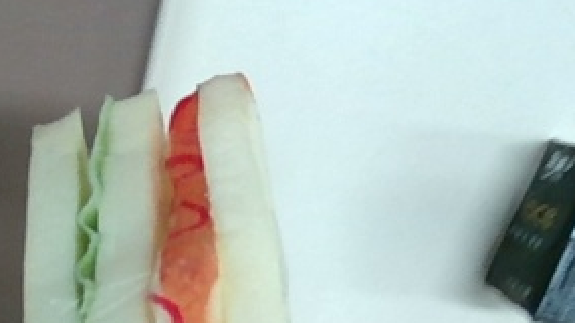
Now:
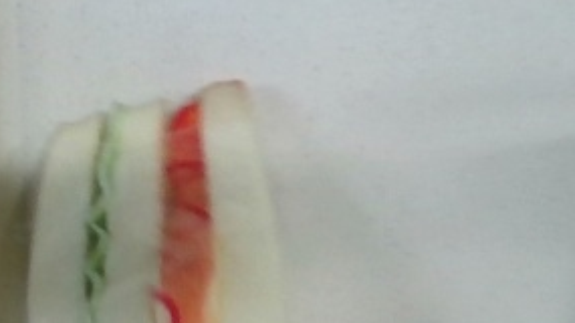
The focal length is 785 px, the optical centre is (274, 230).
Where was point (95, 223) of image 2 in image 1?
moved
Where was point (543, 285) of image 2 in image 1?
[448, 214]
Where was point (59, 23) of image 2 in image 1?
[215, 0]
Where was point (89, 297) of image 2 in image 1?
moved
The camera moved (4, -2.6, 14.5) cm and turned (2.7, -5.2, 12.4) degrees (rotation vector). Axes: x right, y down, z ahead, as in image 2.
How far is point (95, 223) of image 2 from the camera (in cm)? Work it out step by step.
In image 1: it moved, so can't triangulate
Depth ~ 14.2 cm
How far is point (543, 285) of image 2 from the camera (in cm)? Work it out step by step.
In image 1: (448, 214)
Lens distortion: small
Corrected for the turn = (448, 214) rotated by (-2.7, 5.2, -12.4) degrees = (520, 205)
Parallax in y = 205 - 285 = -80 px
Pixels from centre = 205 - 230 = -25 px
Depth = (focal length * move down - pixels from centre * move ahead) / parallax = (785 * (-2.6) - (-25) * 14.5) / (-80) = (-2041 - (-362.5)) / (-80) = -1678.5 / (-80) = 21.0 cm
